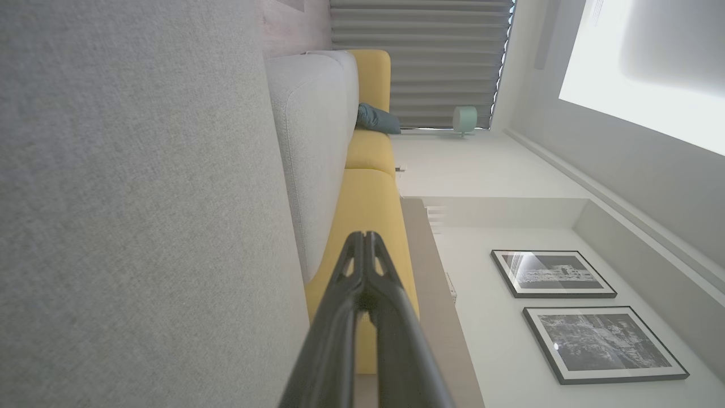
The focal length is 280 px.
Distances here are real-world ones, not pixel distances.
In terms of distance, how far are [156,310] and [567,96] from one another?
3.360 m

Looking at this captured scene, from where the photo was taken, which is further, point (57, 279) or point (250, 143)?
point (250, 143)

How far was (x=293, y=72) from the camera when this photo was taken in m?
0.739

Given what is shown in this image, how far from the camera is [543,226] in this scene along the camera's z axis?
216.4 cm

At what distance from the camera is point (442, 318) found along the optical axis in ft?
3.638

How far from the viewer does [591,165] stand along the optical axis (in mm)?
2243

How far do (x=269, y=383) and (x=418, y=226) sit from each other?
1459 mm

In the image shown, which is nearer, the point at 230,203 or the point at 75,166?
the point at 75,166

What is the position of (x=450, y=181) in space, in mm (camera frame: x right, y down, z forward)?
(734, -292, 2296)

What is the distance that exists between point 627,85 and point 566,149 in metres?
0.708

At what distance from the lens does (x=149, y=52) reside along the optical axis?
0.522 feet

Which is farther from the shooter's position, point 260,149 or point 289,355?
point 289,355

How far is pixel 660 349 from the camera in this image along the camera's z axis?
1210mm

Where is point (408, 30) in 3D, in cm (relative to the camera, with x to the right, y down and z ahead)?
(52.8, -213.0, 312.5)

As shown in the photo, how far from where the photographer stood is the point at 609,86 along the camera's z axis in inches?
82.24

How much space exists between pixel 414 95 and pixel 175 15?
12.003ft

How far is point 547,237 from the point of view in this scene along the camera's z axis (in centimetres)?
204.7

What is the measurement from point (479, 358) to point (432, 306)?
358 mm

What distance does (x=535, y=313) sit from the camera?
142.1 cm

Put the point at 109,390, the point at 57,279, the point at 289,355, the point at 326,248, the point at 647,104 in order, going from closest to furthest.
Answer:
the point at 57,279
the point at 109,390
the point at 289,355
the point at 326,248
the point at 647,104

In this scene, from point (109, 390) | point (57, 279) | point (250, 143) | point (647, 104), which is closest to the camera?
point (57, 279)

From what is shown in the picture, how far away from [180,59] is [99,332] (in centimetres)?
17.4

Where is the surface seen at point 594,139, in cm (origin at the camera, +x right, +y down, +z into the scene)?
(192.2, -63.3, 222.1)
